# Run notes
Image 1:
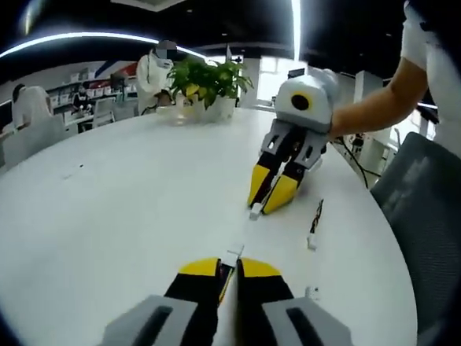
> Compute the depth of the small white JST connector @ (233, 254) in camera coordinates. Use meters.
0.127m
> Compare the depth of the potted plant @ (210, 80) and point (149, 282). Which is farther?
the potted plant @ (210, 80)
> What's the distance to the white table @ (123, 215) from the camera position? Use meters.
0.159m
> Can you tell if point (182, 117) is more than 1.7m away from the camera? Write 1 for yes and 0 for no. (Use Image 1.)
0
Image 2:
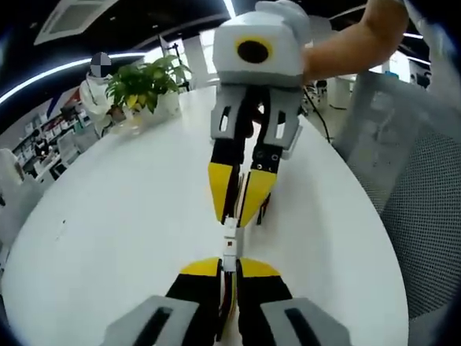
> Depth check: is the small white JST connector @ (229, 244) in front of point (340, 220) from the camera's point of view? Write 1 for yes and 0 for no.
1
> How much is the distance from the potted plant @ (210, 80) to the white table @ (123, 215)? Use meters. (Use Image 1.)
0.616m
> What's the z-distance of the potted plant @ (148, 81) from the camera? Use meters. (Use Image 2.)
0.531m
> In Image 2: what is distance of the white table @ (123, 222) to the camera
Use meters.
0.214m
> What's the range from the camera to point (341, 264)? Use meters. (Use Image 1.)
0.116m
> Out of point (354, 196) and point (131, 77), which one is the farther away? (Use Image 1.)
point (131, 77)
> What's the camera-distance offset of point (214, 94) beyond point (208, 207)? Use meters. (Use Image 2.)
0.850m
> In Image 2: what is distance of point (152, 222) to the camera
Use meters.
0.206m
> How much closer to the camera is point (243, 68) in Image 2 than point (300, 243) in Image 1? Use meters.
0.026m
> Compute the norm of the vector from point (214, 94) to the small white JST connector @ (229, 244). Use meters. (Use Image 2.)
1.122m
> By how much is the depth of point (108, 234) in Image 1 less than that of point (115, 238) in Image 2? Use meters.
0.059m
